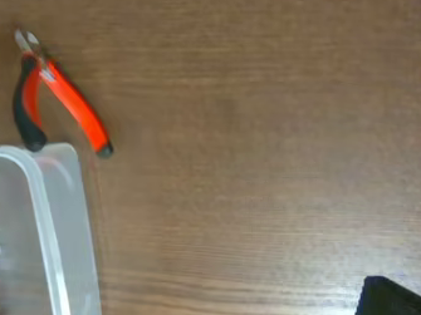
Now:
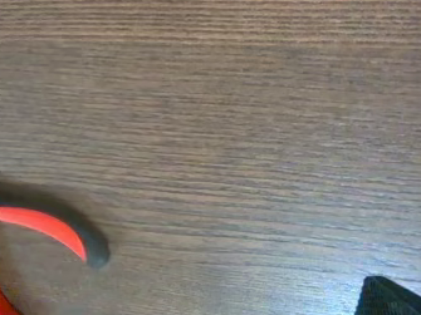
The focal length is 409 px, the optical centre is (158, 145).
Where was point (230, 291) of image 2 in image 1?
[238, 112]
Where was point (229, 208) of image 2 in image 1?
[234, 53]
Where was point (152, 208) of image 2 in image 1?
[182, 59]
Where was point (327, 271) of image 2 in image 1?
[302, 90]
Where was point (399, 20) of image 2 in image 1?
out of view
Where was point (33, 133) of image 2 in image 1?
[97, 14]
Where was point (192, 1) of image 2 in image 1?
out of view
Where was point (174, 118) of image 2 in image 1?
out of view
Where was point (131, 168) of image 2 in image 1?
[167, 32]
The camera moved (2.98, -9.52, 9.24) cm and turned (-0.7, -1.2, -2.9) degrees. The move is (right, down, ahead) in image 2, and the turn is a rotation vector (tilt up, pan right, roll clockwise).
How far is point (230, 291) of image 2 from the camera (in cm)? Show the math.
Match in image 1: (238, 112)
Lens distortion: small
Without the rotation = (238, 112) rotated by (0.7, 1.2, 2.9) degrees = (249, 111)
Parallax in y = 111 - 291 = -180 px
Pixels from centre = 111 - 145 = -34 px
Depth = (focal length * move down - pixels from centre * move ahead) / parallax = (409 * (-9.52) - (-34) * 9.24) / (-180) = (-3893.68 - (-314.16)) / (-180) = -3579.52 / (-180) = 19.9 cm
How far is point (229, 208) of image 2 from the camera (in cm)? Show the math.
Match in image 1: (234, 53)
Lens distortion: small
Without the rotation = (234, 53) rotated by (0.7, 1.2, 2.9) degrees = (248, 52)
Parallax in y = 52 - 208 = -156 px
Pixels from centre = 52 - 145 = -93 px
Depth = (focal length * move down - pixels from centre * move ahead) / parallax = (409 * (-9.52) - (-93) * 9.24) / (-156) = (-3893.68 - (-859.32)) / (-156) = -3034.36 / (-156) = 19.5 cm
